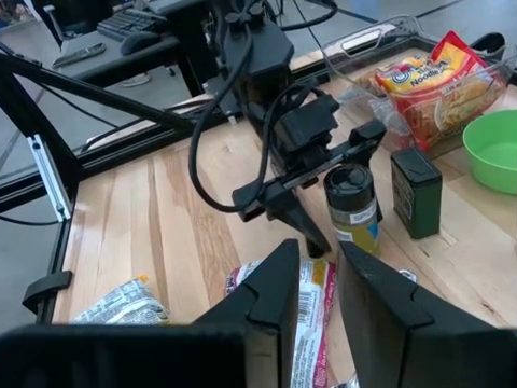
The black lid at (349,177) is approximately 39mm in width.
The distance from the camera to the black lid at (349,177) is 312mm.
